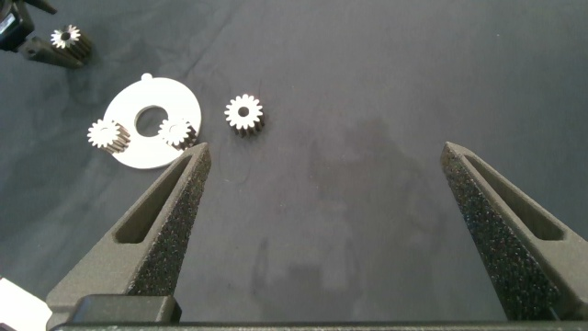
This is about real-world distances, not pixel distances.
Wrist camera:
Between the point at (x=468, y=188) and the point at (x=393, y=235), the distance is 29 cm.
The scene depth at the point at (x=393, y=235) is 38 cm.
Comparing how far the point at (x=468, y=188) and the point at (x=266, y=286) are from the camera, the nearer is the point at (x=468, y=188).
